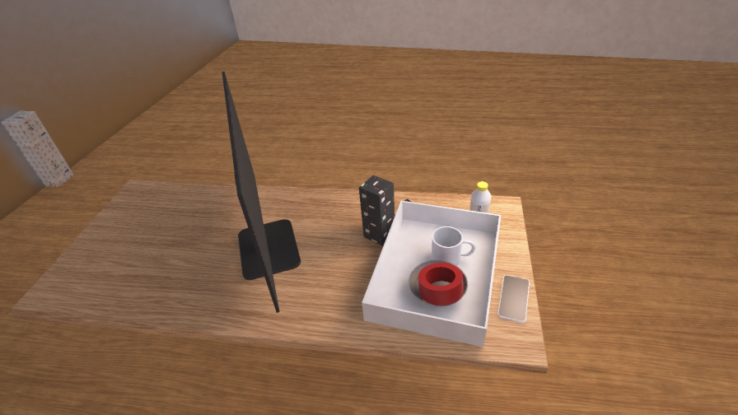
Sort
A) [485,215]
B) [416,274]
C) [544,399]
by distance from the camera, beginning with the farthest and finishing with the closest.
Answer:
[544,399]
[485,215]
[416,274]

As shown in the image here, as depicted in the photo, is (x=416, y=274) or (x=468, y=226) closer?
(x=416, y=274)

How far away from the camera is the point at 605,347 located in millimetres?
1933

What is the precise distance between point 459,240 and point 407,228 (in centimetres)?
19.2

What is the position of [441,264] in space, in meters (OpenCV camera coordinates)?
(0.190, 0.151, 1.170)

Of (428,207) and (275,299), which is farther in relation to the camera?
(428,207)

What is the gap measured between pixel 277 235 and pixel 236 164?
0.497 metres

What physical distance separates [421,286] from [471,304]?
149 mm

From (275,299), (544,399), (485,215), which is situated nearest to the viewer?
(275,299)

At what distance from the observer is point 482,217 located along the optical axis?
1318mm

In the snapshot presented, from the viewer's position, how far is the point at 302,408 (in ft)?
5.967

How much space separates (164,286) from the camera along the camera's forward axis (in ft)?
4.164

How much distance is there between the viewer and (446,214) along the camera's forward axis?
135.1cm

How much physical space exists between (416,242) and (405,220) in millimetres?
104

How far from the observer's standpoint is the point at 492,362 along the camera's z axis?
103.3 cm

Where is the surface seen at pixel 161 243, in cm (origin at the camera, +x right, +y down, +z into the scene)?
(-66.0, 11.4, 140.9)

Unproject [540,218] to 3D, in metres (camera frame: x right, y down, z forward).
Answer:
(0.996, 0.064, 2.573)

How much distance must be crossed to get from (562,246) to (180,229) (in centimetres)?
191.9

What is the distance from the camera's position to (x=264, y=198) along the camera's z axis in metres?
1.546

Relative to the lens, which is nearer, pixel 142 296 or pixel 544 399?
pixel 142 296

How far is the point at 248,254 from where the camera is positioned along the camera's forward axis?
1331mm

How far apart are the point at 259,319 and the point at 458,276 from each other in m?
0.529

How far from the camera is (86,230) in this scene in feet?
4.858
